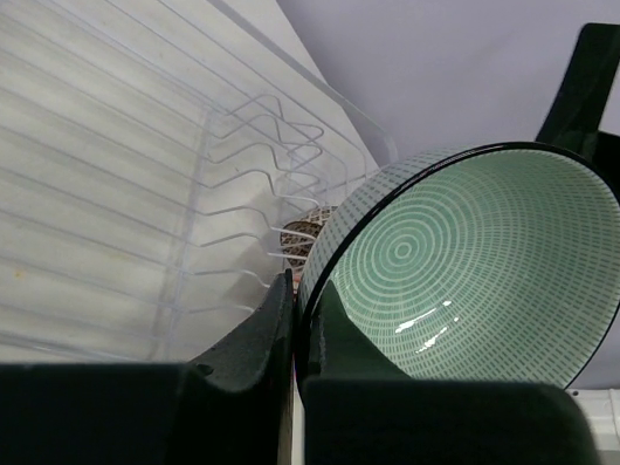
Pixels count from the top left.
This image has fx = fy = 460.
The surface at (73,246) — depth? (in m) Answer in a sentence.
Measured from the camera, the surface at (73,246) is 0.354 m away.
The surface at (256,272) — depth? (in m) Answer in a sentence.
Measured from the camera, the surface at (256,272) is 0.477 m away.
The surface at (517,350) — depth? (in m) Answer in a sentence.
Measured from the camera, the surface at (517,350) is 0.164 m away.
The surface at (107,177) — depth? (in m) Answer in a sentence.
Measured from the camera, the surface at (107,177) is 0.391 m away.
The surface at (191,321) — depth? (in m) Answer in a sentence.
Measured from the camera, the surface at (191,321) is 0.406 m away.
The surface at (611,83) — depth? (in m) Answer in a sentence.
Measured from the camera, the surface at (611,83) is 0.211 m away.
